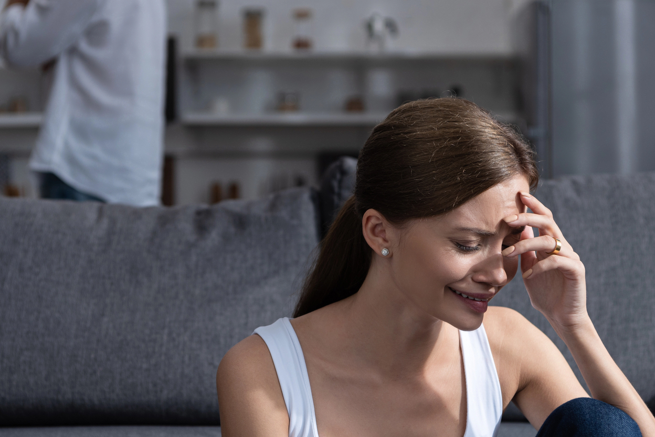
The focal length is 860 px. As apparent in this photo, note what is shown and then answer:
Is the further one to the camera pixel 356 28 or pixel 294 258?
pixel 356 28

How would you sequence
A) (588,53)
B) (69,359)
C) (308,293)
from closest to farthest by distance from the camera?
(308,293), (69,359), (588,53)

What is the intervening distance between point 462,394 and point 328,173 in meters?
0.86

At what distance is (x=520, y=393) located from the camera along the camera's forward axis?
45.4 inches

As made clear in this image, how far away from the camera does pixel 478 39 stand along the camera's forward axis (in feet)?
16.5

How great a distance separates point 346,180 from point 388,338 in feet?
2.53

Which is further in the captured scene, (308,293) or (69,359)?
(69,359)

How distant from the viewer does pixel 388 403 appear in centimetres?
107

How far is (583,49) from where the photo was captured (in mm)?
3948

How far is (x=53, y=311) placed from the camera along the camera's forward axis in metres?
1.69

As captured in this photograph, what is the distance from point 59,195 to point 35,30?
17.5 inches

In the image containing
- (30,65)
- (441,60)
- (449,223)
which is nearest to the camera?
(449,223)

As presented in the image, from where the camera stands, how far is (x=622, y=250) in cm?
177

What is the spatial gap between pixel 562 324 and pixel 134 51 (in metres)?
1.68

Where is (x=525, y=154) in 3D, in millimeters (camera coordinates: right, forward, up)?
(233, 1018, 76)

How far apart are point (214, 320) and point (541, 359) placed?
76 cm

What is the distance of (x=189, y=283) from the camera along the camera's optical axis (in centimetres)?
174

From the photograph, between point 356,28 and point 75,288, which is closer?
point 75,288

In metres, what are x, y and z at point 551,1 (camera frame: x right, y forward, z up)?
(1.03, 3.97, 1.00)

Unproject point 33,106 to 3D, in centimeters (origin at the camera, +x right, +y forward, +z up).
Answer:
(-170, 493, 65)

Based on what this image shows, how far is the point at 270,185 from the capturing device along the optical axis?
16.0 ft

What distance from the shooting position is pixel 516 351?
1139 millimetres

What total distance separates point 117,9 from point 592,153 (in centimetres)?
238
